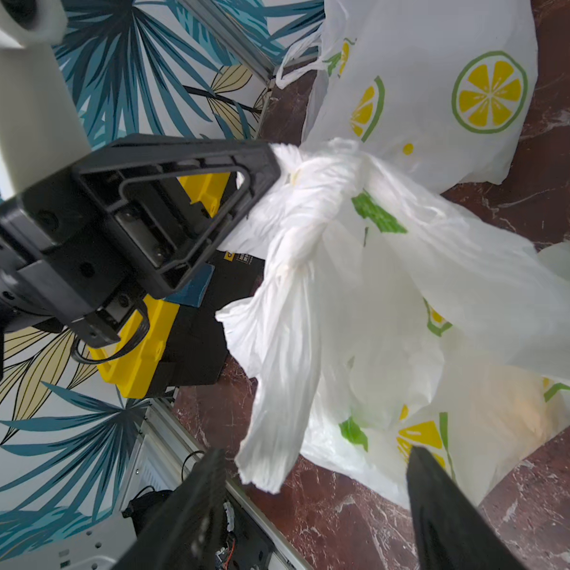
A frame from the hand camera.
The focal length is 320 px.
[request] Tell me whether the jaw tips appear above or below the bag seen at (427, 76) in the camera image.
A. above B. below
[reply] B.
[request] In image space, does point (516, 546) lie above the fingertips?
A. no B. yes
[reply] A.
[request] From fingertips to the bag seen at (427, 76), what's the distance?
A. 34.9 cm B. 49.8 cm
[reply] A.
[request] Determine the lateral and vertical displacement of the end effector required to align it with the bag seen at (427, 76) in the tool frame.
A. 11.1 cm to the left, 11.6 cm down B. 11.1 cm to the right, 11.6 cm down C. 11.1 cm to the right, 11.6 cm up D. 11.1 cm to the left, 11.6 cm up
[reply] C.
